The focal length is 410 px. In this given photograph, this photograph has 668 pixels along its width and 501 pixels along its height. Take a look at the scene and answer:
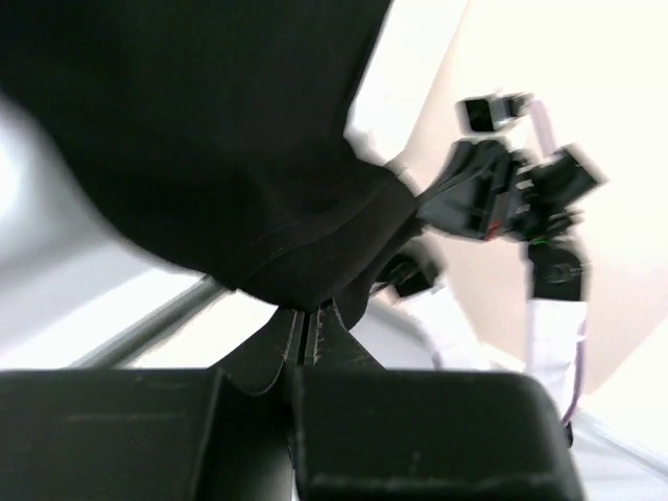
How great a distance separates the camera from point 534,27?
62.0cm

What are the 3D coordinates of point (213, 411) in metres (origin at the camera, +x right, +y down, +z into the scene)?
(-0.010, 0.014, 0.037)

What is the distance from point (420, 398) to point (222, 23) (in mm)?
198

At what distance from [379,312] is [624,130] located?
55.2 centimetres

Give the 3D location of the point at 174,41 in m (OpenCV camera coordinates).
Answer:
(-0.061, -0.087, 0.165)

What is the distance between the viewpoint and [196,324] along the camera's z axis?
12.69 inches

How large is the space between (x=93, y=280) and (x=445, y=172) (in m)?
0.336

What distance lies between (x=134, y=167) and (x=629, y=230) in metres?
0.778

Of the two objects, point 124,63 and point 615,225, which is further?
point 615,225

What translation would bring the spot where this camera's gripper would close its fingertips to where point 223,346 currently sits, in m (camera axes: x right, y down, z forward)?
(-0.095, 0.073, 0.254)

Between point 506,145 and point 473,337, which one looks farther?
point 473,337

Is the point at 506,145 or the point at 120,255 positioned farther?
the point at 506,145

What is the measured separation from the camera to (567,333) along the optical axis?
483 mm

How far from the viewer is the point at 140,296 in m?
0.237

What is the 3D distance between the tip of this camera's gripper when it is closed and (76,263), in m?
0.111

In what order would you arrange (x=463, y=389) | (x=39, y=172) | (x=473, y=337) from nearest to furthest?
1. (x=463, y=389)
2. (x=39, y=172)
3. (x=473, y=337)

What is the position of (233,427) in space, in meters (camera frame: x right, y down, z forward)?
(-0.010, 0.019, 0.046)

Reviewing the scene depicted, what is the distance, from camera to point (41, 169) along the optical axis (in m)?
0.144

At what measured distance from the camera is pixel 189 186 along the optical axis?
7.65 inches

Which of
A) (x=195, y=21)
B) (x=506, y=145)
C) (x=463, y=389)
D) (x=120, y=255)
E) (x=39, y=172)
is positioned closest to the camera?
(x=463, y=389)

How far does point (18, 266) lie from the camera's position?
15.4cm

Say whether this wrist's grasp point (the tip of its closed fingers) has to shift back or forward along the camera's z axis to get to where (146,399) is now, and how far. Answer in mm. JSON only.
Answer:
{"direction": "back", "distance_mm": 117}

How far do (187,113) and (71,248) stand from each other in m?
0.078

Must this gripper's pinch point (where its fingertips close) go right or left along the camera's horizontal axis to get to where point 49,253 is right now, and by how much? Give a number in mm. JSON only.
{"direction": "left", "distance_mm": 107}

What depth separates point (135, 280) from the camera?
225 mm

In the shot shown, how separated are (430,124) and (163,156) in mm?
651

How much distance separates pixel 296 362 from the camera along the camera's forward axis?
0.275ft
